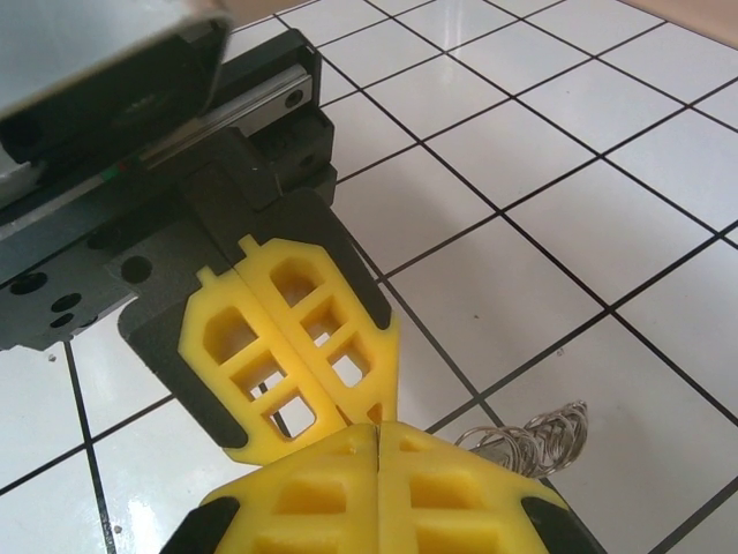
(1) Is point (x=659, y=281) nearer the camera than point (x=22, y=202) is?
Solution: no
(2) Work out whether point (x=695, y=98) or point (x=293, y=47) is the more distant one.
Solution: point (x=695, y=98)
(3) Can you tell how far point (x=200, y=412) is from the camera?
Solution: roughly 0.100 metres
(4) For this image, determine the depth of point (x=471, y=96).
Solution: roughly 0.411 metres
